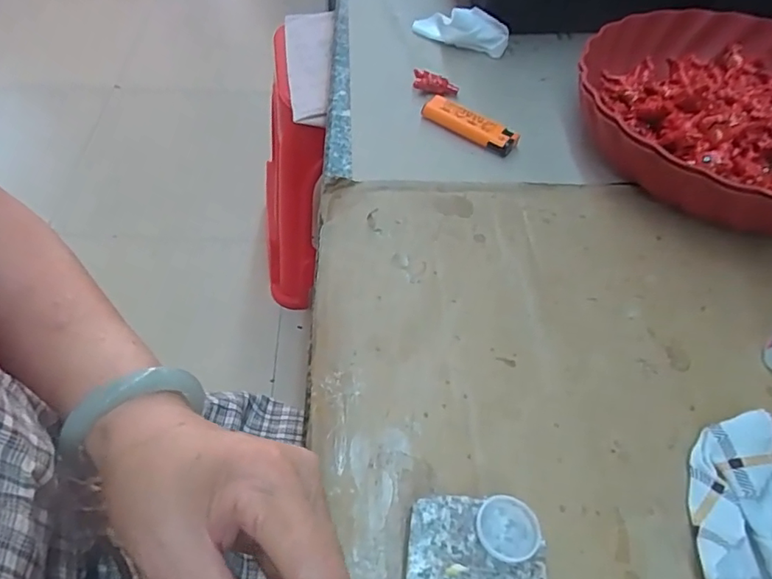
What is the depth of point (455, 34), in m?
0.498
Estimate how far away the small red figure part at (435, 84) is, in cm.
46.6
